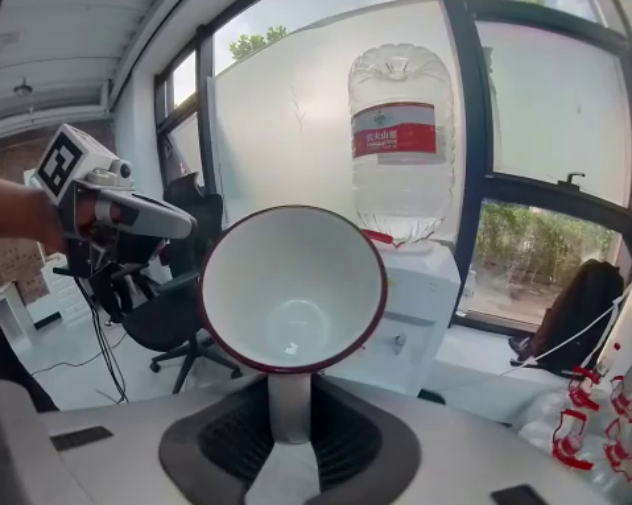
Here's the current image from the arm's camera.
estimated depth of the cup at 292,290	10.4 centimeters
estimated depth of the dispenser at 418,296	38.9 centimeters
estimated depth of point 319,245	10.7 centimeters
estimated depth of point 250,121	125.3 centimeters
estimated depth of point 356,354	54.9 centimeters
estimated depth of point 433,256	45.4 centimeters
